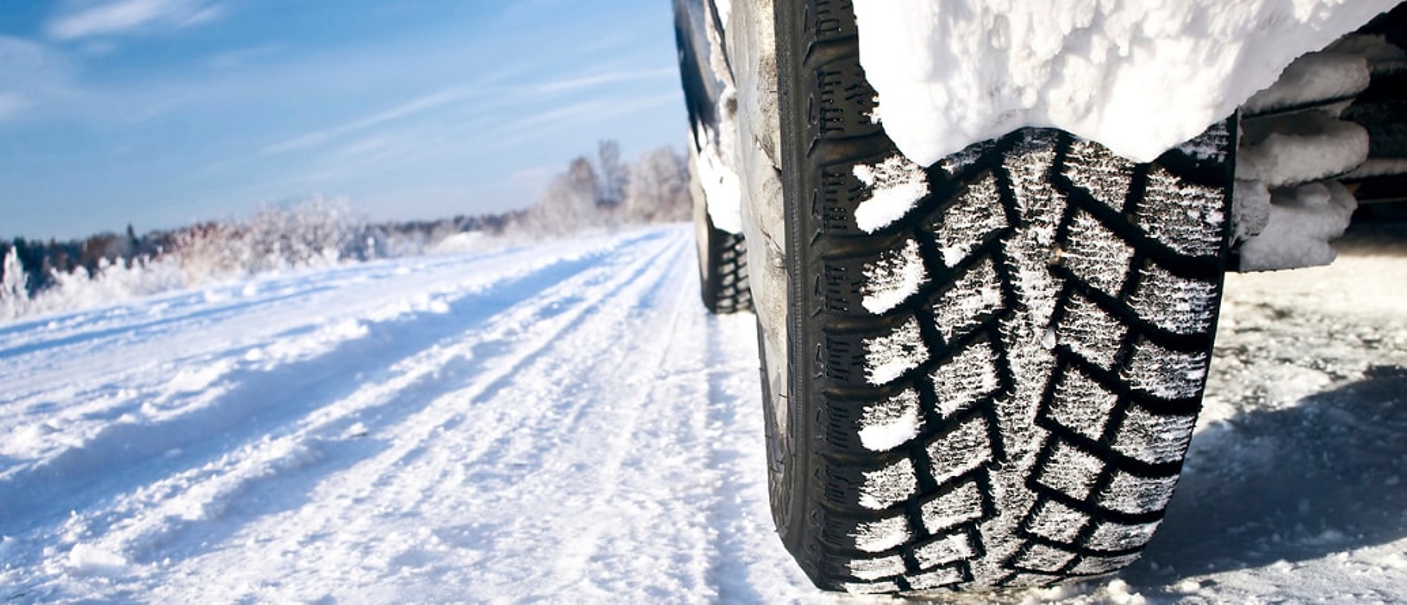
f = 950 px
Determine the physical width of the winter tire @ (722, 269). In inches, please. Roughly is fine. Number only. 8
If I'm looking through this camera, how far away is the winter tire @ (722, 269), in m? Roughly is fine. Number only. 4.12
